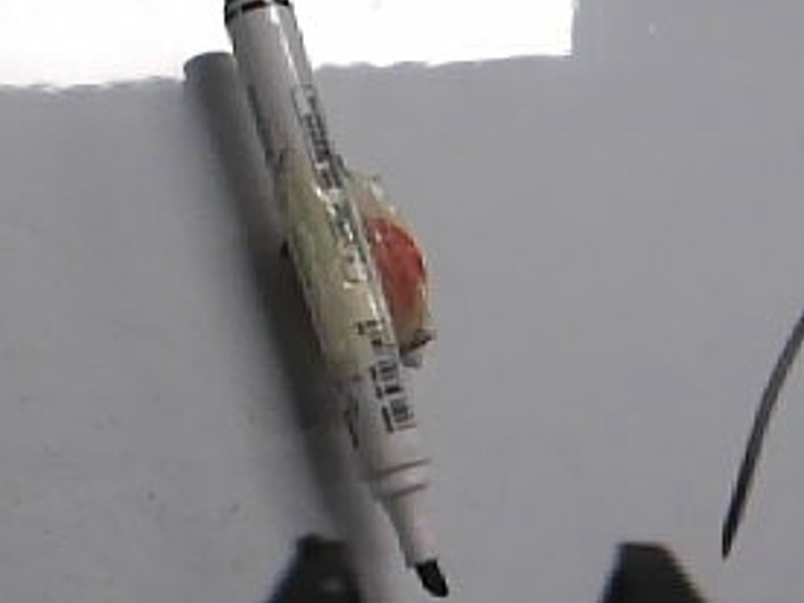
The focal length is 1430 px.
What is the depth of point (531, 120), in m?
0.341
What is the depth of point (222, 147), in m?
0.304
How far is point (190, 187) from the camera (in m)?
0.298
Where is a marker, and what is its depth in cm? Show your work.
Position in the image: (327, 243)
Endpoints: (306, 298), (376, 276)
Apparent span = √((376 - 306)² + (298 - 276)²) = 73 px
True span ≈ 1.5 cm
Distance = focal length × true span / apparent span = 1430 × 1.5 / 73 = 29.4 cm
